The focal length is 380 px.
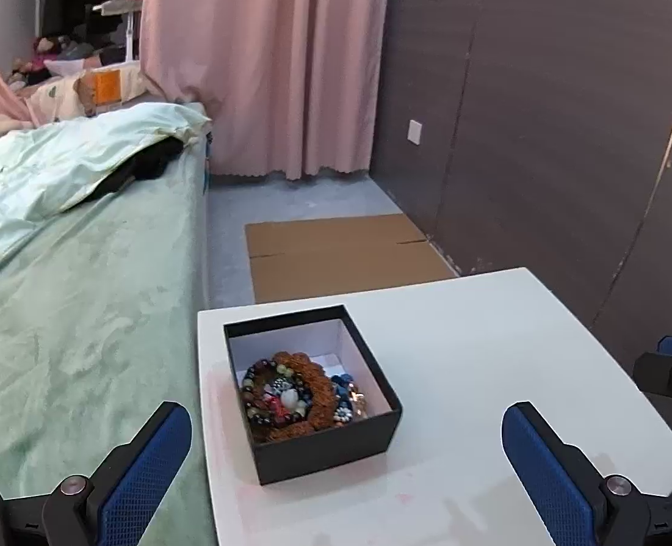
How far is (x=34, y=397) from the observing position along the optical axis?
0.850ft

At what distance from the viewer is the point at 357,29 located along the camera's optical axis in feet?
4.56

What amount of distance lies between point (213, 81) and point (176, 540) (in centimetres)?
160.4

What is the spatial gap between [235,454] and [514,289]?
38.4 cm

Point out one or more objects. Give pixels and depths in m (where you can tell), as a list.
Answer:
- white table [494, 360]: 0.352 m
- rumpled pale duvet [6, 195]
- beaded bracelets [290, 399]
- black box [317, 445]: 0.225 m

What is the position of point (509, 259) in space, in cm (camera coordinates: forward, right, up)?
(99.2, 49.5, 4.4)

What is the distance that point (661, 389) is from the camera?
0.11 metres

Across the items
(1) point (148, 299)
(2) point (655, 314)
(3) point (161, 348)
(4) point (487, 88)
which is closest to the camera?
(3) point (161, 348)

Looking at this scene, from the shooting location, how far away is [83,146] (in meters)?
0.67

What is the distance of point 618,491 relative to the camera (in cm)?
5.4

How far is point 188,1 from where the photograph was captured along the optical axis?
3.640 ft

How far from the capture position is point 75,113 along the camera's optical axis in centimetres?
126.8

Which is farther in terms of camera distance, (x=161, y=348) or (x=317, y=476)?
(x=161, y=348)

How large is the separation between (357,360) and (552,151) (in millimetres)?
801

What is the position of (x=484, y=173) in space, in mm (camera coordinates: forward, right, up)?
(1059, 450, 309)

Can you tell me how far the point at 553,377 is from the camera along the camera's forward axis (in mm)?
332

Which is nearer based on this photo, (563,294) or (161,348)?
(161,348)

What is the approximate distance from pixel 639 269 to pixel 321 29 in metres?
1.44
